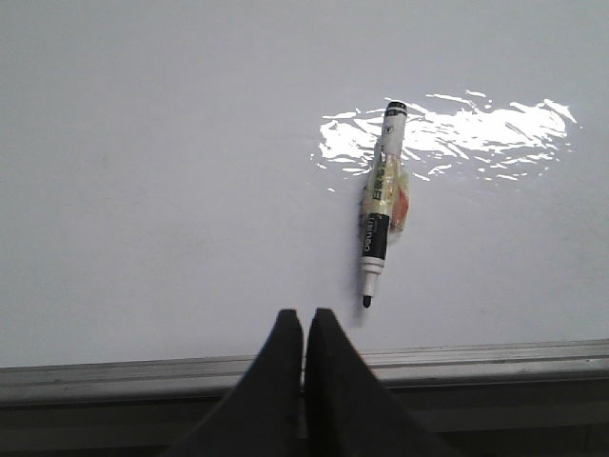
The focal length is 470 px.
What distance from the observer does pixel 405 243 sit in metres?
0.310

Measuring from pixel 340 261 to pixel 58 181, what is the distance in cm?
19.8

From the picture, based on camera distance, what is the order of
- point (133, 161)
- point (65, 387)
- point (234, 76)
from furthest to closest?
point (234, 76), point (133, 161), point (65, 387)

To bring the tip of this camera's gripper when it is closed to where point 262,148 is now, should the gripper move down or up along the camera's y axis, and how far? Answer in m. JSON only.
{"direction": "up", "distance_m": 0.077}

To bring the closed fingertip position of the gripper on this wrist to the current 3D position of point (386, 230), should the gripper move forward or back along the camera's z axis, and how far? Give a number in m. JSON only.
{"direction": "forward", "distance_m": 0.173}

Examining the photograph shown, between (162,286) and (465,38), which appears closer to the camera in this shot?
(162,286)

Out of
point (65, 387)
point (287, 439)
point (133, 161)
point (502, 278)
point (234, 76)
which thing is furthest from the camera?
point (234, 76)

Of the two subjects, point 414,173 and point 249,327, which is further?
point 414,173

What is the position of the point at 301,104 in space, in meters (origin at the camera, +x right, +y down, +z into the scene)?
(-0.003, -0.077, 0.345)

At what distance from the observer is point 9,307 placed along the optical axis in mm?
292

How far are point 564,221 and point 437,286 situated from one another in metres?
0.099

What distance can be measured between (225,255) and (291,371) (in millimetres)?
227

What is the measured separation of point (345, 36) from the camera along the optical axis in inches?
14.38

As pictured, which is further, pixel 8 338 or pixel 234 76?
pixel 234 76

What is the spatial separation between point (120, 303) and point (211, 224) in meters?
0.074

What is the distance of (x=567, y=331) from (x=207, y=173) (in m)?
0.252

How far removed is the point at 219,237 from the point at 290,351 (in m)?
0.226

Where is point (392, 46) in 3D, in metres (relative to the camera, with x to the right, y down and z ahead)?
(0.067, -0.126, 0.363)

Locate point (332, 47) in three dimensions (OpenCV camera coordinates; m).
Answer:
(0.021, -0.125, 0.362)

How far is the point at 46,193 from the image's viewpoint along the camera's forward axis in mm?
318

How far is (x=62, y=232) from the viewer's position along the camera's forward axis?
309mm

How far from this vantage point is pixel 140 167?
326 mm

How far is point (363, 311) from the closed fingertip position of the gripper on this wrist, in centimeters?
18.5

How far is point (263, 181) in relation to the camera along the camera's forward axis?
0.324 m

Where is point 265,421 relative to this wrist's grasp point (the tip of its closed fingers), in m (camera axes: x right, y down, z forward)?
(-0.005, -0.002, -0.048)

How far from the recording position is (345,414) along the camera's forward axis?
0.234ft

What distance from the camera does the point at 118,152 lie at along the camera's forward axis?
1.079 feet
